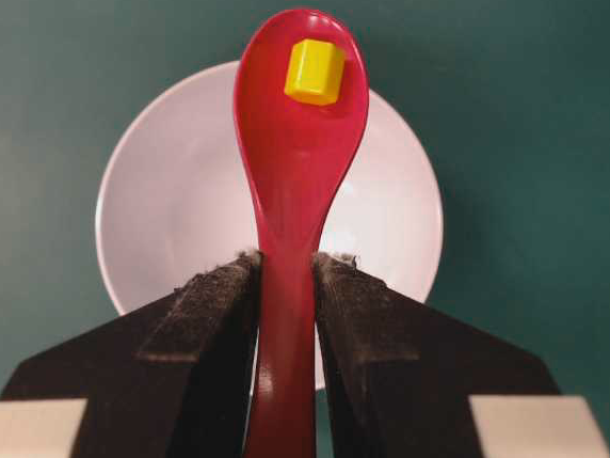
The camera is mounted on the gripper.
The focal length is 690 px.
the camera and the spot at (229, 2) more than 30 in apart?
no
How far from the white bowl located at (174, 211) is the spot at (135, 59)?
10.5 cm
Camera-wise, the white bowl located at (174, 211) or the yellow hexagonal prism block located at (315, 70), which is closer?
the yellow hexagonal prism block
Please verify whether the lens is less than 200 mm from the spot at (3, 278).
no
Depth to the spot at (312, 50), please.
17.6 cm
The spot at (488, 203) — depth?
38.6 cm
